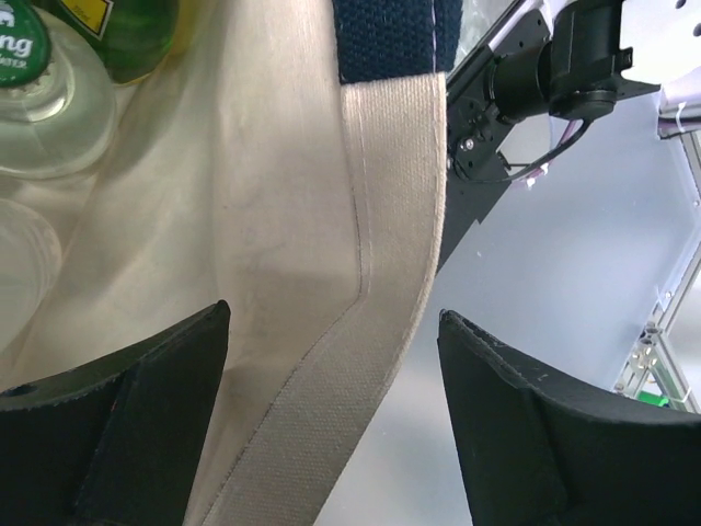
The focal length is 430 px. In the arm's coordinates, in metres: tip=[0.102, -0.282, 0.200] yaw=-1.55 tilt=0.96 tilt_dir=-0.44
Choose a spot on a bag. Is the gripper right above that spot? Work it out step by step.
Bag: pixel (330, 224)
Where the gripper would land: (204, 276)
Error right in the image ≈ -0.015 m (as if seen from straight overhead; perspective puts the point's pixel right of the landing spot)
Error up in the image ≈ 0.031 m
Image right, in the arm's axes = (cos(yaw), sin(yaw)) = (cos(-1.55), sin(-1.55)) = (0.021, -1.000)
Image up, in the arm's axes = (-sin(yaw), cos(yaw)) = (1.000, 0.021)
Move = error right · image right + error up · image up = -0.015 · (0.021, -1.000) + 0.031 · (1.000, 0.021) = (0.031, 0.016) m
Goal = tip + move = (0.102, -0.282) + (0.031, 0.016) = (0.133, -0.266) m
Length of the move = √(0.031² + 0.016²) = 0.035 m
Lined up (within 0.02 m)? 0.035 ≥ 0.02, so no
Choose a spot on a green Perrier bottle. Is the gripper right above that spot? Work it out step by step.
Green Perrier bottle: pixel (129, 32)
Where the gripper would land: (204, 276)
Error right in the image ≈ -0.055 m
Error up in the image ≈ 0.119 m
Image right, in the arm's axes = (cos(yaw), sin(yaw)) = (cos(-1.55), sin(-1.55)) = (0.021, -1.000)
Image up, in the arm's axes = (-sin(yaw), cos(yaw)) = (1.000, 0.021)
Move = error right · image right + error up · image up = -0.055 · (0.021, -1.000) + 0.119 · (1.000, 0.021) = (0.118, 0.057) m
Goal = tip + move = (0.102, -0.282) + (0.118, 0.057) = (0.220, -0.225) m
Length of the move = √(0.118² + 0.057²) = 0.131 m
Lined up (within 0.02 m)? 0.131 ≥ 0.02, so no
